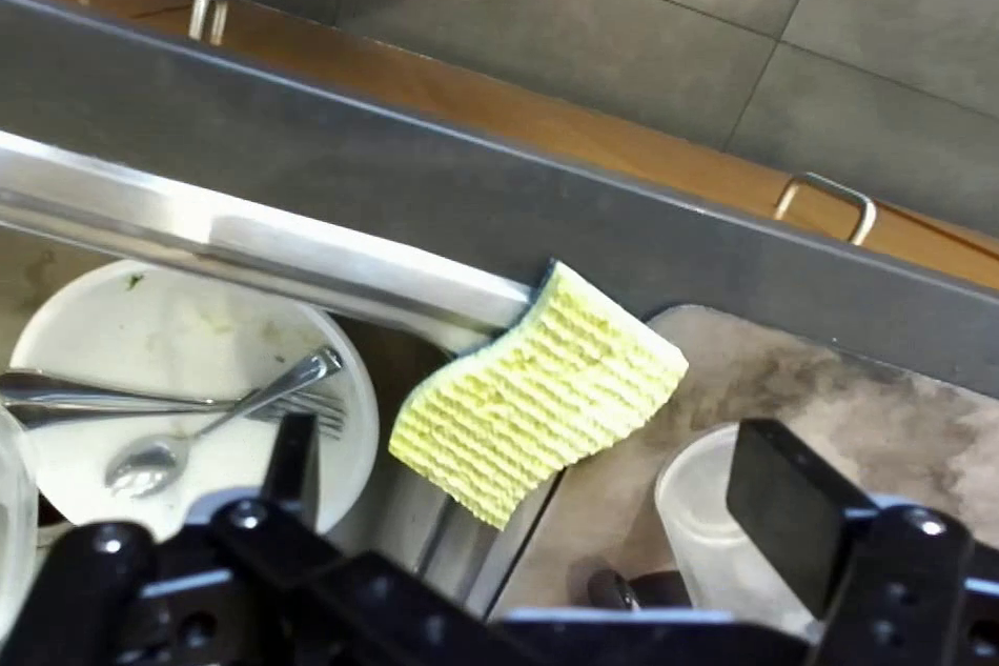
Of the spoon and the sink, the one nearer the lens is the sink.
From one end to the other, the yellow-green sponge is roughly 11.3 cm.
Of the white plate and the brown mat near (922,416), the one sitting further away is the white plate.
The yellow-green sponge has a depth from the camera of 31.3 cm.
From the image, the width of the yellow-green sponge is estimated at 6.5 cm.
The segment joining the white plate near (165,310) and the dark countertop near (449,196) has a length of 20.9 cm.
